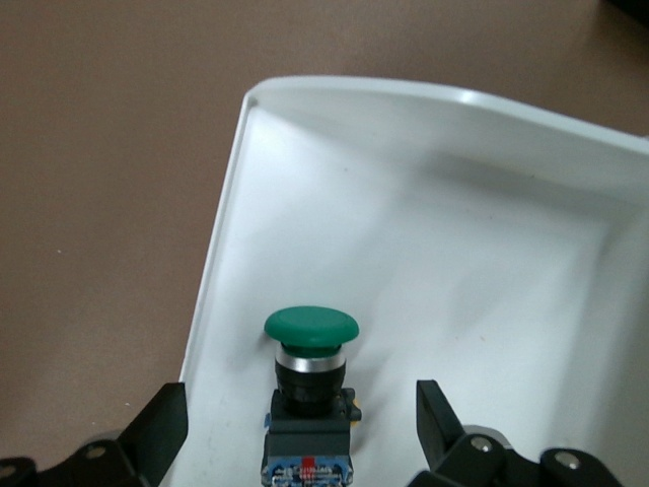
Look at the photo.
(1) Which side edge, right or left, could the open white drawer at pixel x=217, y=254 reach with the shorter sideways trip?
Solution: left
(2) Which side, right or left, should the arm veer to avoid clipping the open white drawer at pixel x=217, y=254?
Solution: right
